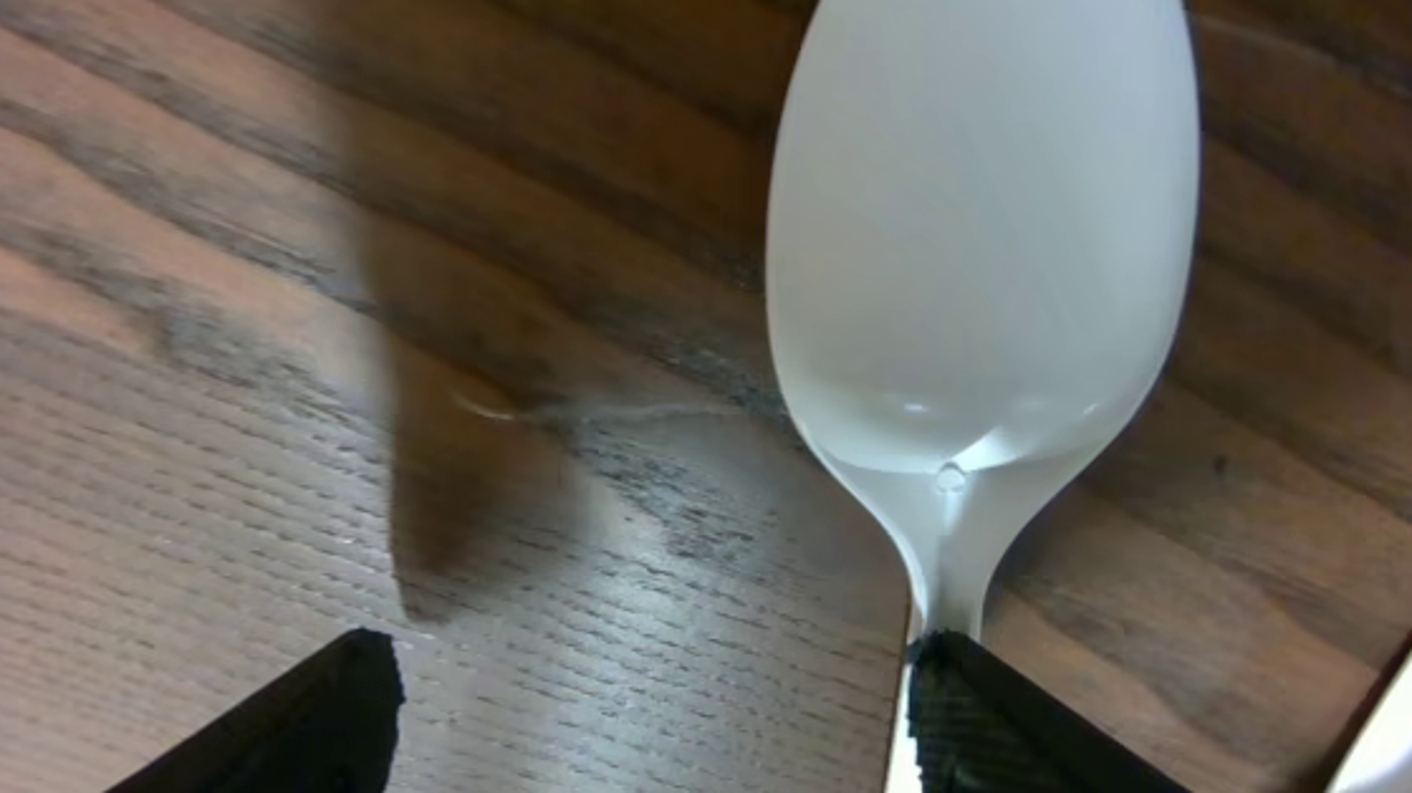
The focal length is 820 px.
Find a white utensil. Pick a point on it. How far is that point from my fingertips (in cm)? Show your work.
Where the fingertips would meet: at (636, 676), depth ~ 9.5 cm
White utensil: at (988, 155), depth ~ 6.8 cm
Ahead = object depth - fingertip depth = 6.8 - 9.5 = -2.7 cm
Right of the fingertips ~ 3.0 cm
Down from the fingertips ~ -5.3 cm
Straight-line distance = sqrt(ahead**2 + right**2 + down**2) = sqrt((-2.7)**2 + 3.0**2 + (-5.3)**2) = 6.7 cm
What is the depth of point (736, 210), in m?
0.075
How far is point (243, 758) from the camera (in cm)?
6.5
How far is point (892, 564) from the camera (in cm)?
9.4
